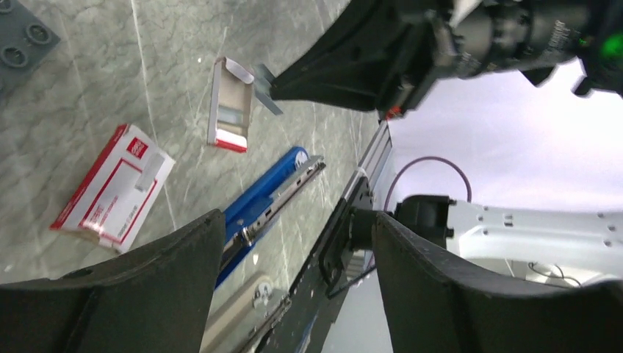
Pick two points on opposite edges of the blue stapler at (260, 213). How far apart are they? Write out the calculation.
Physical size ≈ 3.7 cm
Opposite edges: (241, 196), (272, 224)
Apparent size = sqrt((272 - 241)^2 + (224 - 196)^2) = 42 px
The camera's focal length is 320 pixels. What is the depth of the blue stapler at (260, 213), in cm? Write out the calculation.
Distance from the camera = focal length * physical size / apparent size = 320 * 3.7 / 42 = 28.2 cm
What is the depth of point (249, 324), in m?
0.261
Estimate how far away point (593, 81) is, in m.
0.193
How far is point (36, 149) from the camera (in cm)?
15.5
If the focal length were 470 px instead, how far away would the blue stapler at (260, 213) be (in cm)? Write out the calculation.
Distance from the camera = focal length * physical size / apparent size = 470 * 3.7 / 42 = 41.4 cm
